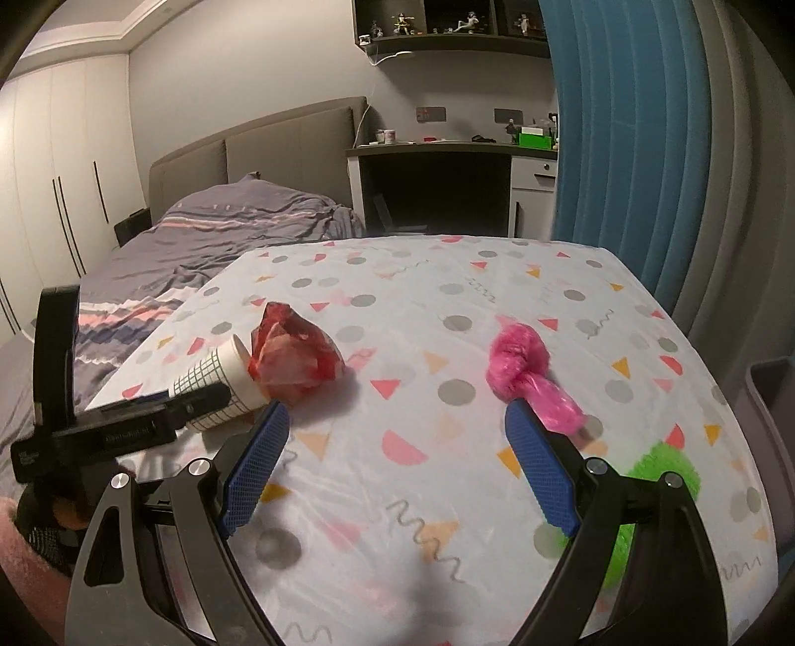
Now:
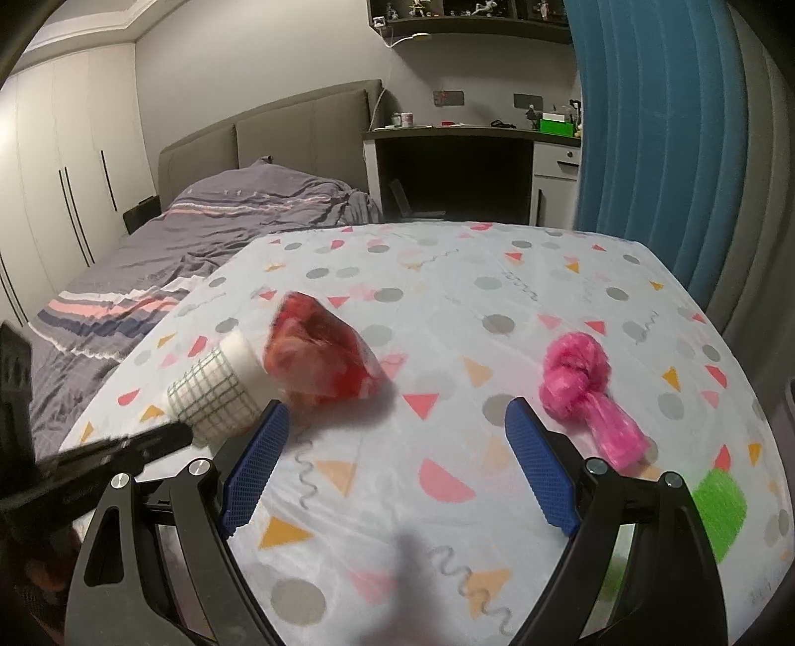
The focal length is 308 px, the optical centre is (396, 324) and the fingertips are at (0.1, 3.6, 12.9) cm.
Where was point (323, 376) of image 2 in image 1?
[304, 369]
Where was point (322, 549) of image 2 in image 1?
[299, 504]
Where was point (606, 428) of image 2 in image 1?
[543, 403]
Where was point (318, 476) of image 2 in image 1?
[298, 445]
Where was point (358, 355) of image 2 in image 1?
[334, 351]
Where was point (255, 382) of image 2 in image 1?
[242, 377]
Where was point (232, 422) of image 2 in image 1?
[224, 414]
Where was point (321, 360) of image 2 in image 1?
[303, 356]
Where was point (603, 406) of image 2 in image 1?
[541, 386]
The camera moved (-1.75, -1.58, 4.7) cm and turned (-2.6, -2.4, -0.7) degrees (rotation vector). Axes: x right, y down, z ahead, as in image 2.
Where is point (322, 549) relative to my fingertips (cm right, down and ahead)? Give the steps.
In image 1: (299, 504)
Lens distortion: too large to triangulate
Depth ≈ 13.9 cm
Right of the camera ≈ -4.2 cm
Down from the camera ≈ 13.0 cm
From the fingertips = (right, down, depth) − fingertips = (-4.2, 13.0, 13.9) − (0.1, 3.6, 12.9) = (-4.3, 9.4, 1.0) cm
If I closed now, would that point be between the fingertips? no
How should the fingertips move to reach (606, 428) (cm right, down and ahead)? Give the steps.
In image 1: (543, 403)
Lens distortion: too large to triangulate
Depth ≈ 15.6 cm
Right of the camera ≈ 13.6 cm
Down from the camera ≈ 6.7 cm
From the fingertips = (right, down, depth) − fingertips = (13.6, 6.7, 15.6) − (0.1, 3.6, 12.9) = (13.5, 3.1, 2.7) cm
If I closed now, would that point be between the fingertips? no
